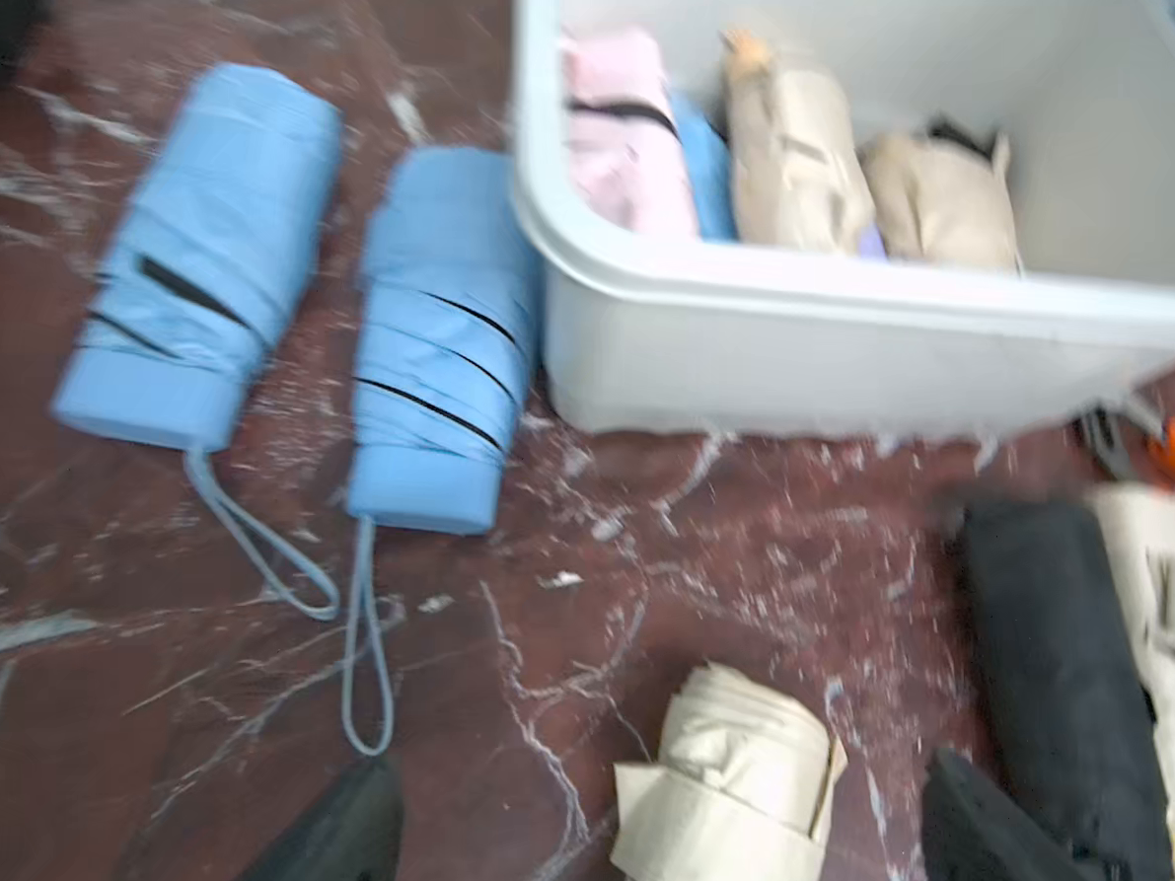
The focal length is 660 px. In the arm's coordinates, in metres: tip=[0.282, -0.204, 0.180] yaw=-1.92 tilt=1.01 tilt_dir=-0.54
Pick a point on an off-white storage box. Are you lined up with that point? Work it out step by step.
Off-white storage box: pixel (982, 16)
Spot straight below the gripper: (519, 793)
Gap right in the picture ≈ 0.191 m
Gap up in the picture ≈ 0.328 m
Picture right, in the arm's axes = (cos(yaw), sin(yaw)) = (cos(-1.92), sin(-1.92)) = (-0.342, -0.940)
Picture up, in the arm's axes = (-sin(yaw), cos(yaw)) = (0.940, -0.342)
Move = gap right * picture right + gap up * picture up = 0.191 * (-0.342, -0.940) + 0.328 * (0.940, -0.342) = (0.243, -0.292) m
Goal = tip + move = (0.282, -0.204) + (0.243, -0.292) = (0.525, -0.496) m
Length of the move = sqrt(0.243^2 + (-0.292)^2) = 0.380 m
Lined up (within 0.02 m)? 0.380 >= 0.02, so no
